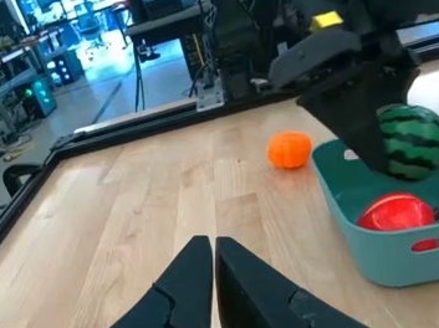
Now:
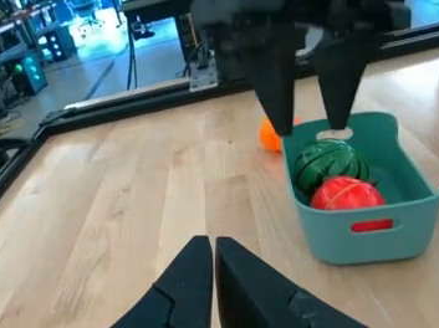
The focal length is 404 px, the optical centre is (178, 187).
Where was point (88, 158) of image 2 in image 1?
[100, 181]
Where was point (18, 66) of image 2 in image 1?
[28, 90]
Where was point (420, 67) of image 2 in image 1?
[426, 78]
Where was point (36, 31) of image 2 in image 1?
[45, 56]
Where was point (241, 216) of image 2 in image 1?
[254, 235]
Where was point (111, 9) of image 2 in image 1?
[116, 31]
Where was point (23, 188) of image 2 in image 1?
[36, 213]
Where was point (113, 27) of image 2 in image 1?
[119, 49]
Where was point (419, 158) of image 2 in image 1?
hidden
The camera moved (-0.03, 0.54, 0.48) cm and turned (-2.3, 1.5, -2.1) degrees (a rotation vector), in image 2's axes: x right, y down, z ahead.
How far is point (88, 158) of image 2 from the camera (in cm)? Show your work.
Same point in image 1: (100, 181)
Lens distortion: small
Corrected for the turn = (100, 181) rotated by (2.3, -1.5, 2.1) degrees = (89, 162)
Shift in y = 162 − 158 = 4 px, too small to triangulate
Depth by eye ≈ 61.8 cm
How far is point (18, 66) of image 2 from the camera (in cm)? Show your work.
Same point in image 1: (28, 90)
Lens distortion: small
Corrected for the turn = (28, 90) rotated by (2.3, -1.5, 2.1) degrees = (18, 66)
Shift in x = 18 − 18 = 0 px, too small to triangulate
Depth by eye ≈ 423.1 cm
